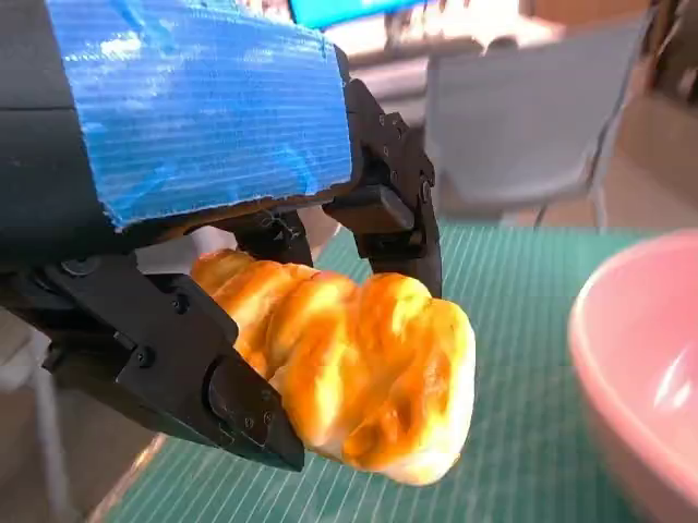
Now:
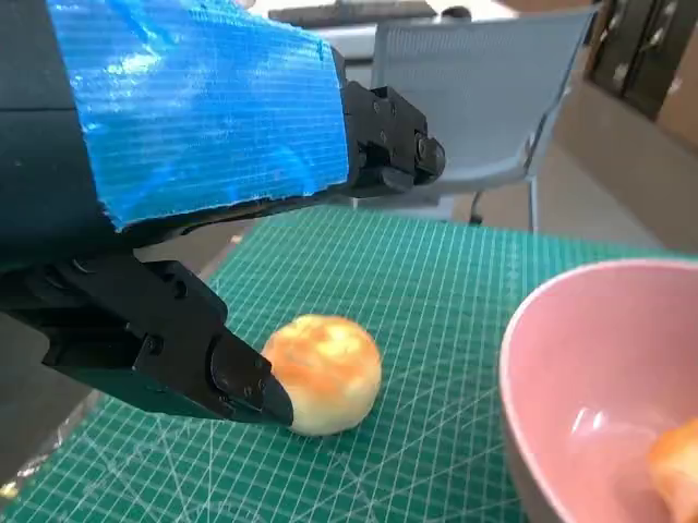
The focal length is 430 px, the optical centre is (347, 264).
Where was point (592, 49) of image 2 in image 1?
[653, 58]
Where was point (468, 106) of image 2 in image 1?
[523, 125]
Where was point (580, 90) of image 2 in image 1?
[642, 103]
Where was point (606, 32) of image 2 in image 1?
[669, 38]
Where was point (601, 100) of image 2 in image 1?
[668, 109]
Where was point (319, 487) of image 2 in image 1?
hidden
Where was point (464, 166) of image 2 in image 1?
[523, 181]
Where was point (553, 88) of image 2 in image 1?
[610, 99]
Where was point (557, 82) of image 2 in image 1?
[614, 92]
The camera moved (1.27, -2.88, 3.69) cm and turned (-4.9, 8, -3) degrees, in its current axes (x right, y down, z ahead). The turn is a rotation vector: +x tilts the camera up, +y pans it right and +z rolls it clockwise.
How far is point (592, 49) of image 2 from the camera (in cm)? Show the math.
In image 1: (653, 58)
Lens distortion: small
Corrected for the turn = (653, 58) rotated by (4.9, -8, 3) degrees = (591, 45)
Shift in y = 45 − 49 = -4 px, too small to triangulate
Depth ≈ 257.0 cm
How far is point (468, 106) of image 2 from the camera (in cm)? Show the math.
In image 1: (523, 125)
Lens distortion: small
Corrected for the turn = (523, 125) rotated by (4.9, -8, 3) degrees = (468, 99)
Shift in y = 99 − 106 = -7 px, too small to triangulate
Depth ≈ 92.6 cm
